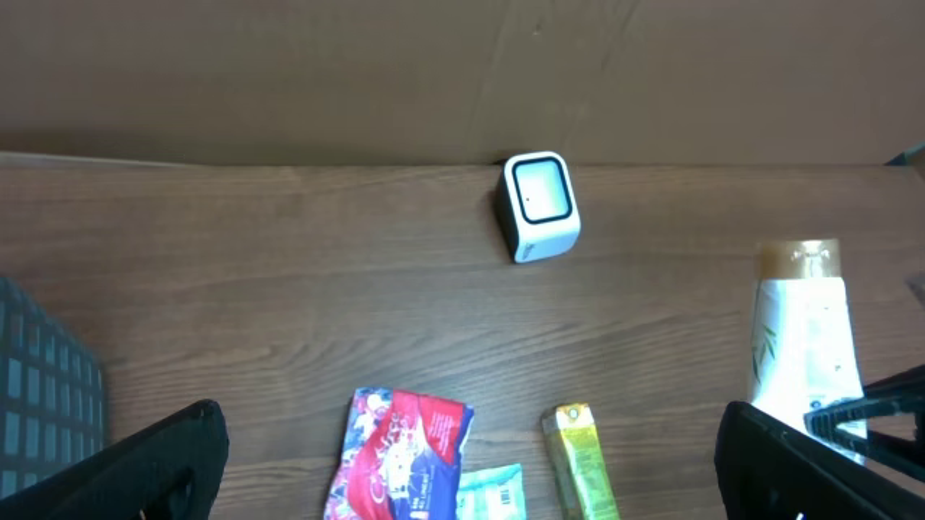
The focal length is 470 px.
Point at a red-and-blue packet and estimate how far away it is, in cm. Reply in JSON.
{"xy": [396, 478], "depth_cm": 43.3}
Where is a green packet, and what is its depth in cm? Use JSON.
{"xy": [580, 467], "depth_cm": 48.0}
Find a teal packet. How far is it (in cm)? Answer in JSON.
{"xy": [489, 496], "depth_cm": 48.2}
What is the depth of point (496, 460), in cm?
52.2
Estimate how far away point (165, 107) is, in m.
0.553
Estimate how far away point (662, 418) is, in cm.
57.7
